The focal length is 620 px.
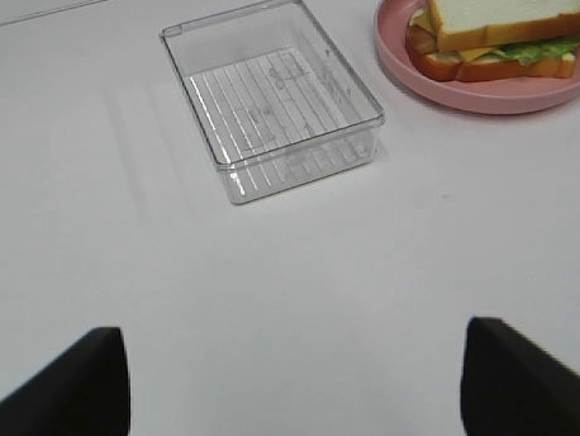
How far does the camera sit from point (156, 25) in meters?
0.64

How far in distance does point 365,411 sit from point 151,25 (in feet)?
1.48

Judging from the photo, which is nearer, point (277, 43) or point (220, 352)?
point (220, 352)

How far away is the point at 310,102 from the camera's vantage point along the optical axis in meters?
0.55

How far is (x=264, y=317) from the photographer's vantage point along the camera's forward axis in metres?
0.41

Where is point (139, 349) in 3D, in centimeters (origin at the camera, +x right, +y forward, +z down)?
(-9.6, 40.4, 8.4)

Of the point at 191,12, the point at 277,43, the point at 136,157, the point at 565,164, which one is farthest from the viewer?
the point at 191,12

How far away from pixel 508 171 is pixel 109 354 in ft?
1.41

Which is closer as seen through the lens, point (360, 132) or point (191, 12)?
point (360, 132)

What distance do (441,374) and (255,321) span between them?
0.12 m

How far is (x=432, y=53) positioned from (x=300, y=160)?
6.84 inches

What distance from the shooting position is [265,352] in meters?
0.40

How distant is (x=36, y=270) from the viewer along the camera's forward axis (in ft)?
1.47

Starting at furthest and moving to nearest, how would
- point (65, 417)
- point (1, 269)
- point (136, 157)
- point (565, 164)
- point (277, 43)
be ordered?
point (277, 43)
point (136, 157)
point (565, 164)
point (1, 269)
point (65, 417)

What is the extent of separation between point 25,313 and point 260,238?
0.17m

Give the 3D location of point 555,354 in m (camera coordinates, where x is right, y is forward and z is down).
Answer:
(0.162, 0.386, 0.083)

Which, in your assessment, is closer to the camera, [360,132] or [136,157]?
[360,132]

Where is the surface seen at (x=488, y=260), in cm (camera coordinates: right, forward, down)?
(13.7, 43.3, 2.9)

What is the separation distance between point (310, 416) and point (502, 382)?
0.28m

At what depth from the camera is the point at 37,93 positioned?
22.75 inches

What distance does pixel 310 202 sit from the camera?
1.563 feet

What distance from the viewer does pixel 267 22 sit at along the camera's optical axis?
0.58 meters

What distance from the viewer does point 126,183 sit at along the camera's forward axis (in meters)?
0.50
